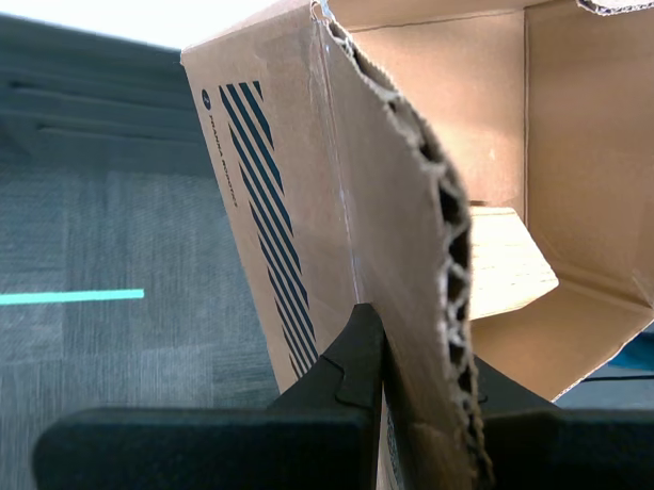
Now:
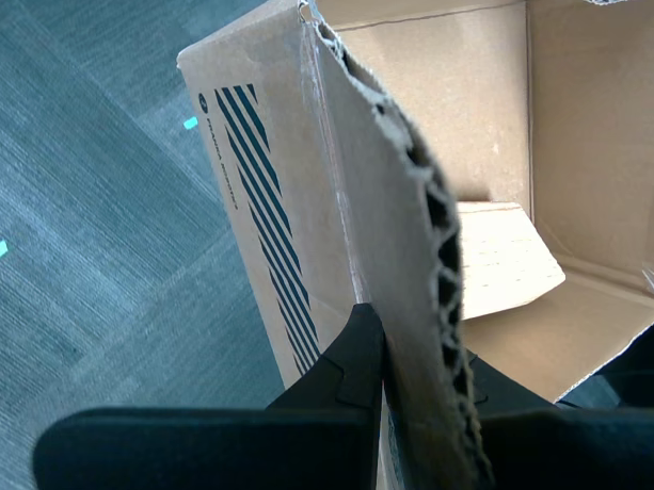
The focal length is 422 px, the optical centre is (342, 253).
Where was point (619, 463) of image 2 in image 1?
on the gripper
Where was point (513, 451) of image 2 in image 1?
on the gripper
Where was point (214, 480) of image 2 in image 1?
on the gripper
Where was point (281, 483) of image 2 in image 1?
on the gripper
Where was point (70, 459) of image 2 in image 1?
on the gripper
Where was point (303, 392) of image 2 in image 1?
on the gripper
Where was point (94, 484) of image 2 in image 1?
on the gripper
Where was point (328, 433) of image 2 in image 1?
on the gripper
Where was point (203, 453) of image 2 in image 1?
on the gripper
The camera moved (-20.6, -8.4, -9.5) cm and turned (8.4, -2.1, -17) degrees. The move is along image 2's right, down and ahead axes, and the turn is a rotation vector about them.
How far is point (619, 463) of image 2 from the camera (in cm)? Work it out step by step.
Match in image 1: it moves with the camera, so can't triangulate
Depth ≈ 3.5 cm
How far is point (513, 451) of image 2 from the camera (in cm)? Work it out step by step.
Match in image 1: it moves with the camera, so can't triangulate
Depth ≈ 4.3 cm
